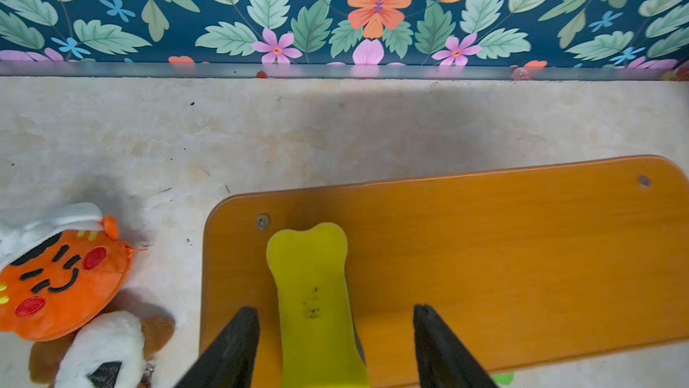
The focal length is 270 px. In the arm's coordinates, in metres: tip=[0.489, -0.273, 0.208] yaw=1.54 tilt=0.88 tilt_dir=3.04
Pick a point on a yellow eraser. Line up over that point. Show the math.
Yellow eraser: pixel (324, 368)
Where the gripper would land: (335, 314)
Error right in the picture ≈ -0.004 m
Error up in the picture ≈ -0.019 m
Picture right, in the arm's axes = (cos(yaw), sin(yaw)) = (cos(1.54), sin(1.54)) = (0.031, 1.000)
Picture up, in the arm's axes = (-sin(yaw), cos(yaw)) = (-1.000, 0.031)
Move = error right · picture right + error up · picture up = -0.004 · (0.031, 1.000) + (-0.019) · (-1.000, 0.031) = (0.019, -0.005) m
Goal = tip + move = (0.489, -0.273) + (0.019, -0.005) = (0.508, -0.278) m
Distance to move = √(0.019² + (-0.005)²) = 0.01965 m
Lined up before the move (within 0.02 m)? 0.01965 < 0.02, so yes
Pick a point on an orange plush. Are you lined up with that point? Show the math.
Orange plush: pixel (42, 283)
Where the gripper would land: (335, 314)
Error right in the picture ≈ -0.218 m
Error up in the picture ≈ 0.014 m
Picture right, in the arm's axes = (cos(yaw), sin(yaw)) = (cos(1.54), sin(1.54)) = (0.031, 1.000)
Picture up, in the arm's axes = (-sin(yaw), cos(yaw)) = (-1.000, 0.031)
Move = error right · picture right + error up · picture up = -0.218 · (0.031, 1.000) + 0.014 · (-1.000, 0.031) = (-0.021, -0.218) m
Goal = tip + move = (0.489, -0.273) + (-0.021, -0.218) = (0.468, -0.491) m
Distance to move = √((-0.021)² + (-0.218)²) = 0.219 m
Lined up (within 0.02 m)? 0.219 ≥ 0.02, so no
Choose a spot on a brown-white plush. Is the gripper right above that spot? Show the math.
Brown-white plush: pixel (91, 365)
Where the gripper would land: (335, 314)
Error right in the picture ≈ -0.182 m
Error up in the picture ≈ -0.042 m
Picture right, in the arm's axes = (cos(yaw), sin(yaw)) = (cos(1.54), sin(1.54)) = (0.031, 1.000)
Picture up, in the arm's axes = (-sin(yaw), cos(yaw)) = (-1.000, 0.031)
Move = error right · picture right + error up · picture up = -0.182 · (0.031, 1.000) + (-0.042) · (-1.000, 0.031) = (0.036, -0.183) m
Goal = tip + move = (0.489, -0.273) + (0.036, -0.183) = (0.525, -0.456) m
Distance to move = √(0.036² + (-0.183)²) = 0.187 m
Lined up (within 0.02 m)? 0.187 ≥ 0.02, so no
